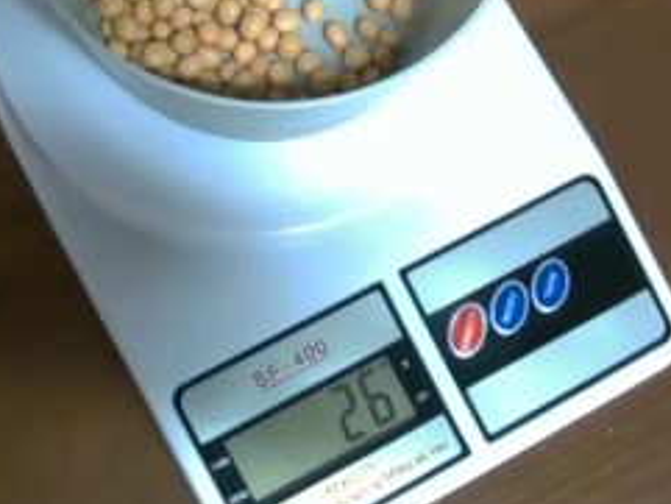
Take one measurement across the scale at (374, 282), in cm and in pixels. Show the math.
Physical size: about 15.0 cm
Edge pixels: (85, 282), (530, 46)
Size in the image = sqrt((530 - 85)^2 + (282 - 46)^2) = 504 px
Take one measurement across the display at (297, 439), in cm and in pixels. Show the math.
Physical size: about 5.1 cm
Edge pixels: (239, 469), (401, 388)
Size in the image = sqrt((401 - 239)^2 + (469 - 388)^2) = 181 px
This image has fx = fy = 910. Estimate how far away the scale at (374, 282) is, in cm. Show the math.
Distance = focal length * physical size / size in the image = 910 * 15.0 / 504 = 27.1 cm
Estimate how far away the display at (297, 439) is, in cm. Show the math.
Distance = focal length * physical size / size in the image = 910 * 5.1 / 181 = 25.6 cm
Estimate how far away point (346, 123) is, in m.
0.243
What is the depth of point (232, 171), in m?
0.240
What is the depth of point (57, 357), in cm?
26.7
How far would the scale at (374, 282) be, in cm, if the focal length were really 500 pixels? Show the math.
Distance = focal length * physical size / size in the image = 500 * 15.0 / 504 = 14.9 cm
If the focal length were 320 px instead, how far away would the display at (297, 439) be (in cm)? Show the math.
Distance = focal length * physical size / size in the image = 320 * 5.1 / 181 = 9.0 cm
